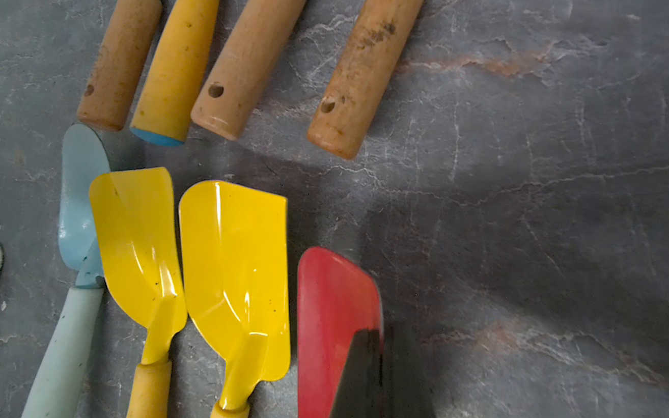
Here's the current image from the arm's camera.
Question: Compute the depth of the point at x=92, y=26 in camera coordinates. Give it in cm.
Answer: 26.5

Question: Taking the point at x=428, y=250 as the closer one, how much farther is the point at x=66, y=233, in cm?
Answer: 11.7

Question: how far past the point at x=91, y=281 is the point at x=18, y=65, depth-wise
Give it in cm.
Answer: 7.0

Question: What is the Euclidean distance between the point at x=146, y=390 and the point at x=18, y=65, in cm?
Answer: 28.7

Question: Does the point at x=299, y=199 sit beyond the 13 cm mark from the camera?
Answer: Yes

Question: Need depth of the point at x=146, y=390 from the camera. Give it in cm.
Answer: 21.4

